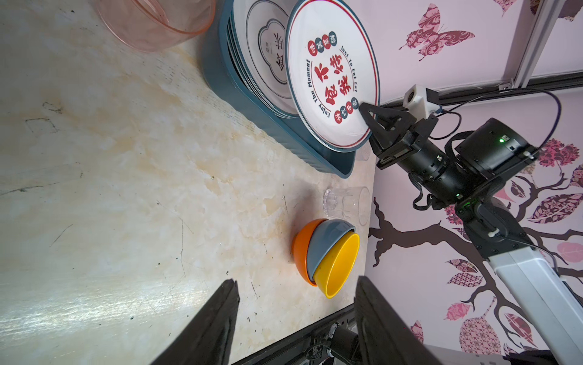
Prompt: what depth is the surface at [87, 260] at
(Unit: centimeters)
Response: 17.2 centimeters.

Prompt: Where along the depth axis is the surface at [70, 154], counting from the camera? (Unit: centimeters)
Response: 16.3 centimeters.

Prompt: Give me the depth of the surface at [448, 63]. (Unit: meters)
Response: 0.682 meters.

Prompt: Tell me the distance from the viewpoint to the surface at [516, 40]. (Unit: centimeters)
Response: 57.0 centimeters.

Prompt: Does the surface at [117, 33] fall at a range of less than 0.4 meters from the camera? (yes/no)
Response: Yes.

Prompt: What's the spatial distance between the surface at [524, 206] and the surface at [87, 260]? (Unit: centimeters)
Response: 98.0 centimeters.

